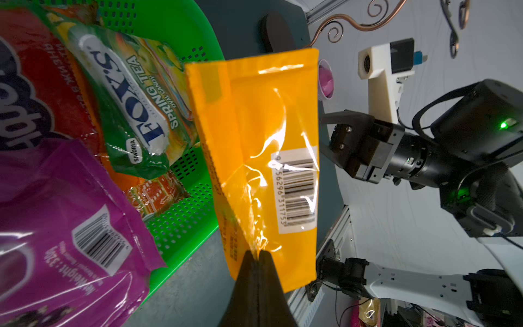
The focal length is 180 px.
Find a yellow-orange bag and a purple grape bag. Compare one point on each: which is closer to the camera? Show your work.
Yellow-orange bag: at (255, 96), depth ≈ 7.5 cm
Purple grape bag: at (80, 257), depth ≈ 12.4 cm
Comparison: 7.5 < 12.4
Closer: yellow-orange bag
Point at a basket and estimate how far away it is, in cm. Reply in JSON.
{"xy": [173, 22], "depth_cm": 22.6}
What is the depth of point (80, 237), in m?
0.127
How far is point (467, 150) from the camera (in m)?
0.185
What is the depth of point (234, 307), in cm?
6.1
